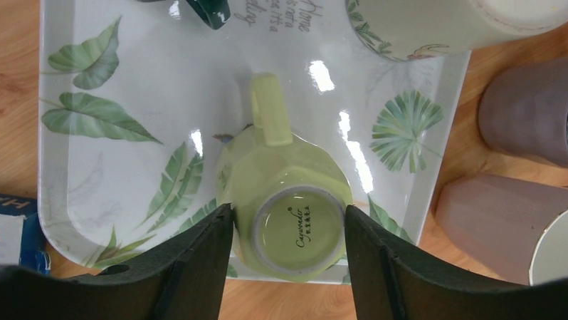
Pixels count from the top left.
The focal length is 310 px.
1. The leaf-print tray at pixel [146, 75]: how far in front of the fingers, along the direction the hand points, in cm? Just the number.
11.3
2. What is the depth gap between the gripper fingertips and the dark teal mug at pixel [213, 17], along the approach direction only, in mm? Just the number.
107
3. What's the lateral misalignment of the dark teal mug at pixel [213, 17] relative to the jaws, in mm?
46 left
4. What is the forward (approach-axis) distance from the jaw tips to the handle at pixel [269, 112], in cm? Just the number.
5.3
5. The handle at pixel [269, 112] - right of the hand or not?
No
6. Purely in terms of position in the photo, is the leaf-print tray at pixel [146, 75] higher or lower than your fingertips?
Higher
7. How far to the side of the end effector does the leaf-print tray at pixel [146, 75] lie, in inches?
4.1 left
